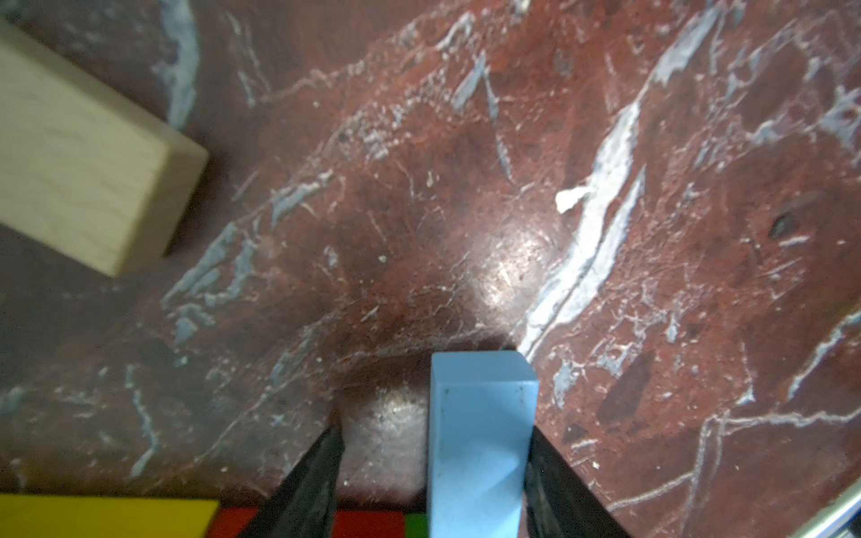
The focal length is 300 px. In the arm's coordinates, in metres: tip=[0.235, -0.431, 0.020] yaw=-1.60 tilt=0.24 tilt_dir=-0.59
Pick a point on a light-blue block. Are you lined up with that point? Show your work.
Light-blue block: at (482, 383)
Where the gripper would land: (430, 438)
Gap right in the image ≈ 0.013 m
Gap up in the image ≈ 0.024 m
Image right, in the arm's axes = (cos(yaw), sin(yaw)) = (cos(-1.60), sin(-1.60)) = (-0.029, -1.000)
Image up, in the arm's axes = (-sin(yaw), cos(yaw)) = (1.000, -0.029)
Move = gap right * image right + gap up * image up = 0.013 * (-0.029, -1.000) + 0.024 * (1.000, -0.029) = (0.024, -0.014) m
Target = tip + move = (0.235, -0.431) + (0.024, -0.014) = (0.259, -0.445) m
Distance to move = sqrt(0.024^2 + (-0.014)^2) = 0.028 m
Lined up (within 0.02 m)? 0.028 >= 0.02, so no
